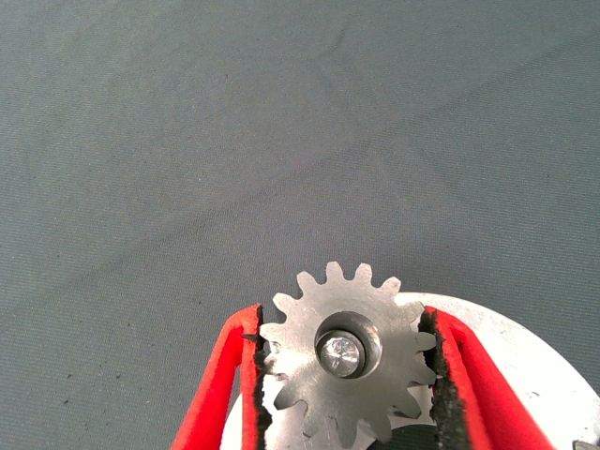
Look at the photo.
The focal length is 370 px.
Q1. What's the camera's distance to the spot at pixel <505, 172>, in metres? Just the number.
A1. 0.158

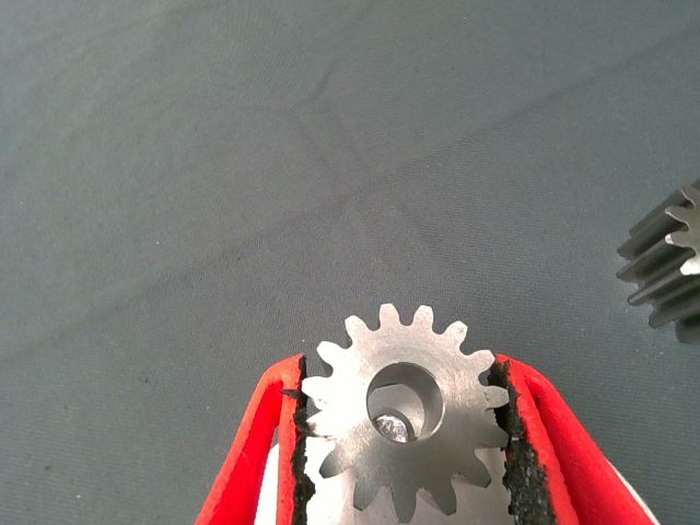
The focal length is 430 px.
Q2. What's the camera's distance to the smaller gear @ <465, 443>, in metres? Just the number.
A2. 0.078

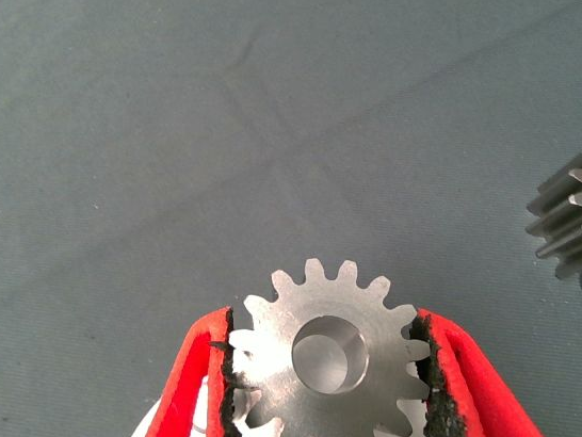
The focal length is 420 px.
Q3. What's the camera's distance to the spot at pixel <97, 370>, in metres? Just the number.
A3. 0.150

